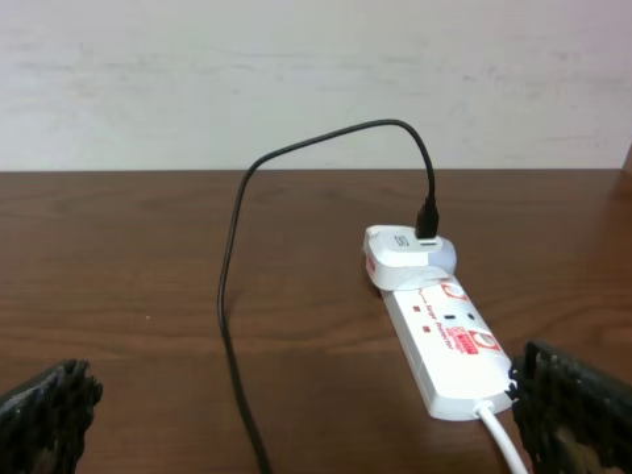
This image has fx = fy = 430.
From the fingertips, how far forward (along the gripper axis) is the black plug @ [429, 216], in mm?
Around 246 millimetres to go.
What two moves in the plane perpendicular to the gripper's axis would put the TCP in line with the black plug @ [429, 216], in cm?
It's 11.0 centimetres right and 5.7 centimetres down in the gripper's frame.
